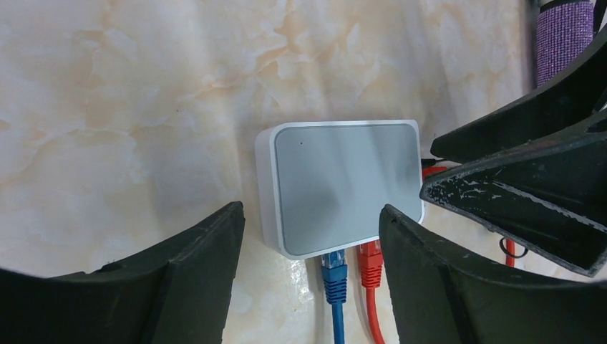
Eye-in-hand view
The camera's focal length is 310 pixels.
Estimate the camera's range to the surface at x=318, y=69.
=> 188 mm
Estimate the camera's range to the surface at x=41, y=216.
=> 125 mm
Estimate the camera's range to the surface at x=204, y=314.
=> 96 mm
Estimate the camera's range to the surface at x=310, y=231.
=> 158 mm
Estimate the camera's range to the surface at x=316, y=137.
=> 161 mm
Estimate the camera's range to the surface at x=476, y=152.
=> 212 mm
